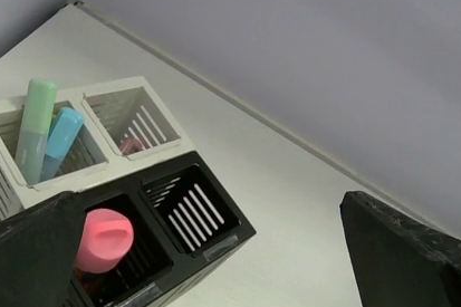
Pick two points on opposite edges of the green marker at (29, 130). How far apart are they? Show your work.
Real size ≈ 2.2 cm
Endpoints: (20, 129), (47, 134)
Apparent size = √((47 − 20)² + (134 − 129)²) = 27 px
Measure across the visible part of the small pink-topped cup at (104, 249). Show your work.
Real size ≈ 4.7 cm
Endpoints: (98, 273), (114, 211)
Apparent size = √((114 − 98)² + (273 − 211)²) = 64 px
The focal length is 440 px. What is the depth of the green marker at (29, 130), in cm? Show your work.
Depth = focal length × real size ÷ apparent size = 440 × 2.2 ÷ 27 = 35.9 cm
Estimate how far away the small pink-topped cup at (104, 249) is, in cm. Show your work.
Depth = focal length × real size ÷ apparent size = 440 × 4.7 ÷ 64 = 32.3 cm
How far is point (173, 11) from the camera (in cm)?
74.0
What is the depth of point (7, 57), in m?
0.569
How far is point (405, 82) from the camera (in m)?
0.732
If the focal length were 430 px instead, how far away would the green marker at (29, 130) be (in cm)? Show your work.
Depth = focal length × real size ÷ apparent size = 430 × 2.2 ÷ 27 = 35.0 cm
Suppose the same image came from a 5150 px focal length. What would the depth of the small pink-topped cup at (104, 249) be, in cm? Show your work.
Depth = focal length × real size ÷ apparent size = 5150 × 4.7 ÷ 64 = 378.2 cm
